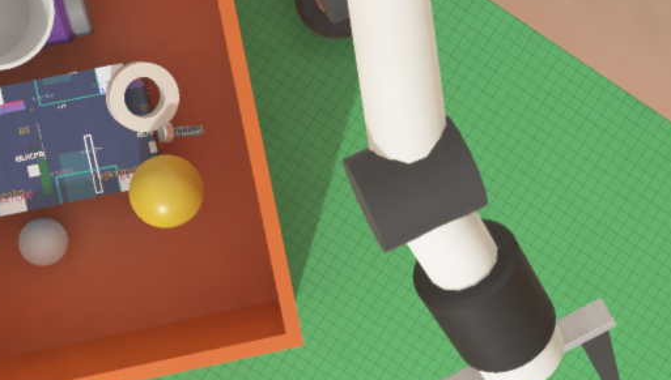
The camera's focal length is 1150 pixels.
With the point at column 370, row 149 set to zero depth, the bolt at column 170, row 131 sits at 27.8 cm.
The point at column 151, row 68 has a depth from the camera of 88.6 cm.
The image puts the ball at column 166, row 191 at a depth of 86.1 cm.
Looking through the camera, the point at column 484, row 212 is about 101.0 cm away.
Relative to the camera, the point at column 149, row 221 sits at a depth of 87.6 cm.
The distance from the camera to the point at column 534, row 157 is 101.1 cm.
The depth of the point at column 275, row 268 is 82.6 cm.
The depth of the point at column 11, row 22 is 85.5 cm.
